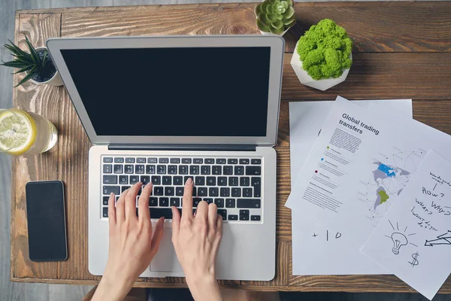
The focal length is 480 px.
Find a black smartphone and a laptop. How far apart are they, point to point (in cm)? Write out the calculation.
Black smartphone: at (46, 220), depth ~ 83.9 cm
Laptop: at (182, 137), depth ~ 79.2 cm
Gap across the image ~ 28.3 cm
Depth gap = 83.9 - 79.2 = 4.7 cm
Total distance = sqrt(gap across the image**2 + depth gap**2) = sqrt(28.3**2 + 4.7**2) = 28.7 cm
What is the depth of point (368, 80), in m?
0.83
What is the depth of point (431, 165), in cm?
81.4
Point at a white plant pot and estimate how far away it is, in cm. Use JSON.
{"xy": [310, 80], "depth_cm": 79.0}
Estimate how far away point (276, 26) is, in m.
0.79
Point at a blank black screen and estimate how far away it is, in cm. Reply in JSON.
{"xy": [174, 90], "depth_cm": 71.3}
